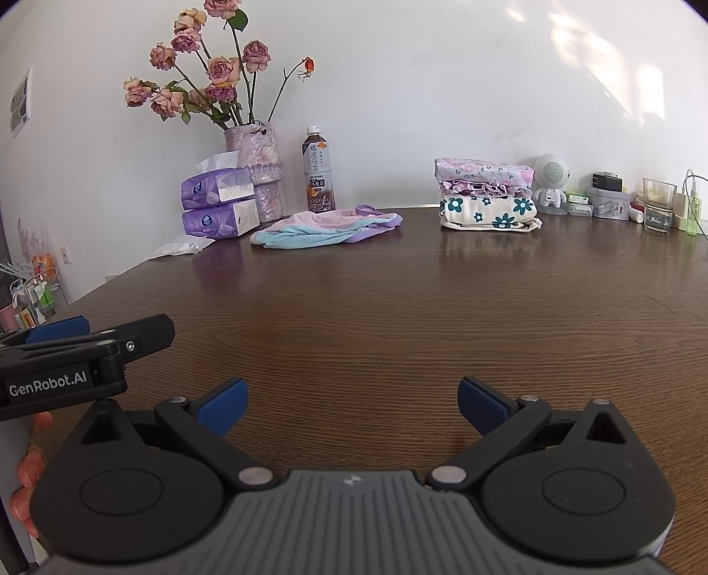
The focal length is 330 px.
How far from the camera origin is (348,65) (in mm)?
639

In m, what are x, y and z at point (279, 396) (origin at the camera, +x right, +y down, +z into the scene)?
(-0.045, 0.059, 0.192)

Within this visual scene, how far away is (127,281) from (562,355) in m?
0.600

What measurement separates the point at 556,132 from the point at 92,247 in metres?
1.726

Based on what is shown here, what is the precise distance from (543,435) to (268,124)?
78.3cm

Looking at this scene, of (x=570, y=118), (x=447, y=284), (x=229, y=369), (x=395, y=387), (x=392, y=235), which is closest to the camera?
(x=395, y=387)

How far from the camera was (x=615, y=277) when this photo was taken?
11.44 inches

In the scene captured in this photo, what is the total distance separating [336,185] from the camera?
776 millimetres

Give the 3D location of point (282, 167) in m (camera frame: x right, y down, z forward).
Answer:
(-0.182, -0.335, 0.781)

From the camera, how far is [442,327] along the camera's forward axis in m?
0.246

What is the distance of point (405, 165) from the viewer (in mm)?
717

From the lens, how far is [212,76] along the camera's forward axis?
20.41 inches

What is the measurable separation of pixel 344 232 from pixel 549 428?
483 mm

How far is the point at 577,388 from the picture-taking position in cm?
16.0

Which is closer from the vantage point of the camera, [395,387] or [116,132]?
[395,387]

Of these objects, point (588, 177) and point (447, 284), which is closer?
point (447, 284)

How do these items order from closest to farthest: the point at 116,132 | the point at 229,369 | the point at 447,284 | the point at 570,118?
the point at 229,369
the point at 447,284
the point at 570,118
the point at 116,132

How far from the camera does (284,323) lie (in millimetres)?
281

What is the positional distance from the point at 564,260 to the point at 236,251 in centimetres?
49.6

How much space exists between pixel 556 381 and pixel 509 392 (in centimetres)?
3.4

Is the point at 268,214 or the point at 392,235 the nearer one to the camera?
the point at 392,235

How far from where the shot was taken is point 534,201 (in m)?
0.639

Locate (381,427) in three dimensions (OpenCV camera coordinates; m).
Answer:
(0.014, 0.066, 0.161)
